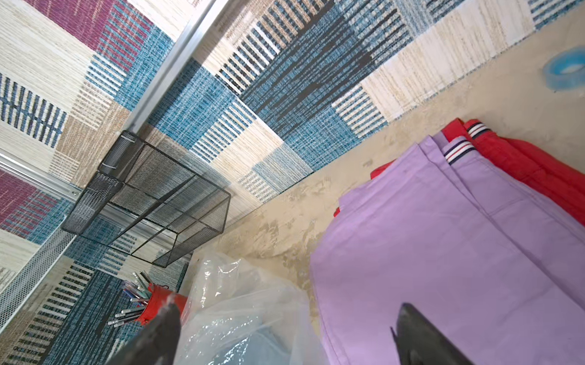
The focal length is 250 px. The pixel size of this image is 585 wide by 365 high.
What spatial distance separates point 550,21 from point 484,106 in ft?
0.560

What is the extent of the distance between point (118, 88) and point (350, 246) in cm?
57.5

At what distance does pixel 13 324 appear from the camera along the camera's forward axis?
61.8cm

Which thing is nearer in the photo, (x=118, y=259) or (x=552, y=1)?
(x=552, y=1)

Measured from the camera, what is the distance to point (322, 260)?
414 millimetres

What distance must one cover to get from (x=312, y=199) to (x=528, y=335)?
0.429 metres

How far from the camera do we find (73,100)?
1.873 ft

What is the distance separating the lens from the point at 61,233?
2.368ft

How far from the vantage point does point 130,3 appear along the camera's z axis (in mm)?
428

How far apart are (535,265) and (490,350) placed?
78mm

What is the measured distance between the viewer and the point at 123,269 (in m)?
0.838

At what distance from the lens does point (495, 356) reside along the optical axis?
0.208 m

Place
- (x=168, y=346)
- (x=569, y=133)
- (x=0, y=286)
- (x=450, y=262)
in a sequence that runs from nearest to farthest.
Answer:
(x=168, y=346)
(x=450, y=262)
(x=569, y=133)
(x=0, y=286)

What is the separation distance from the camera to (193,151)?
66.7 centimetres

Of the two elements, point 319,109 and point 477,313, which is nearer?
point 477,313

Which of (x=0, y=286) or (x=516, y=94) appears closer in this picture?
(x=516, y=94)

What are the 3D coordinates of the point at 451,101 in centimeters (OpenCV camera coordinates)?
(29.4, -14.1, 47.1)

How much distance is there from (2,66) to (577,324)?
94.4 centimetres

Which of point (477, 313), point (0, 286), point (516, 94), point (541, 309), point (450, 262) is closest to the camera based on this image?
point (541, 309)

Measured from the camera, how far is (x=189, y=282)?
2.863 feet

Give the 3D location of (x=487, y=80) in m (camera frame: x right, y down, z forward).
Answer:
(0.338, -0.165, 0.439)

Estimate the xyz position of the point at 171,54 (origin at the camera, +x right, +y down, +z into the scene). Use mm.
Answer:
(-220, -217, 451)

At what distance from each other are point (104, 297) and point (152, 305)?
0.227 meters
